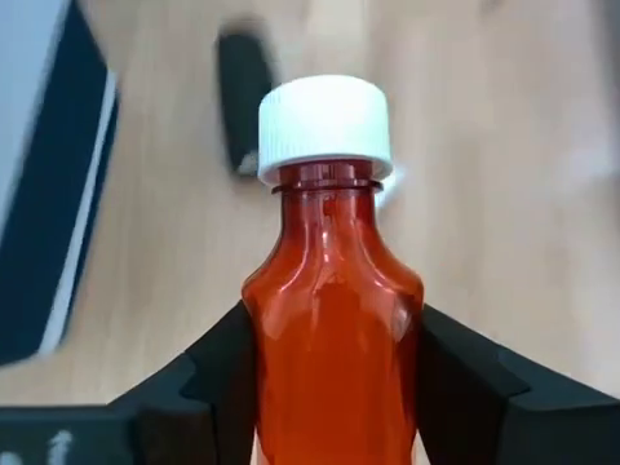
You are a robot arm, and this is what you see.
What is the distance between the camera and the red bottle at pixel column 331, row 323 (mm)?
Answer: about 81 millimeters
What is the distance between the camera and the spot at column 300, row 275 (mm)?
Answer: about 83 millimeters
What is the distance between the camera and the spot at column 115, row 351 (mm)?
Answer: about 268 millimeters
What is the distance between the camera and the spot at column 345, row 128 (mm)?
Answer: about 83 millimeters
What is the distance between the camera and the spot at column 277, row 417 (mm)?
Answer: about 81 millimeters
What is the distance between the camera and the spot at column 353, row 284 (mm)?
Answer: about 82 millimeters
